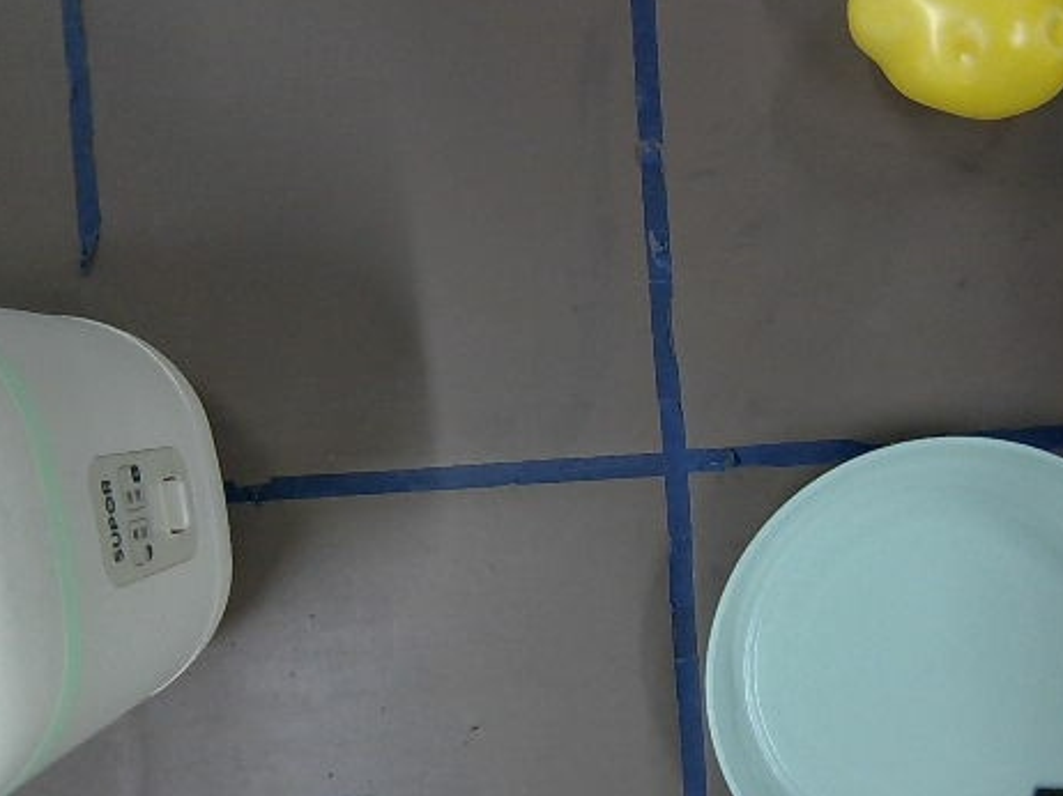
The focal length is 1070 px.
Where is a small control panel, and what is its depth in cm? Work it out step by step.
Location: (139, 518)
Endpoints: (135, 454), (152, 574)
Size in pixels = sqrt((152 - 135)^2 + (574 - 454)^2) = 121 px
Actual size: about 4.2 cm
Distance = focal length * actual size / size in pixels = 1070 * 4.2 / 121 = 37.1 cm
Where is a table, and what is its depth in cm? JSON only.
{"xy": [937, 270], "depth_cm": 45.0}
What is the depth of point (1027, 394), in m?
0.451
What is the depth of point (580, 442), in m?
0.461
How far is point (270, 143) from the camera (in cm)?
46.1
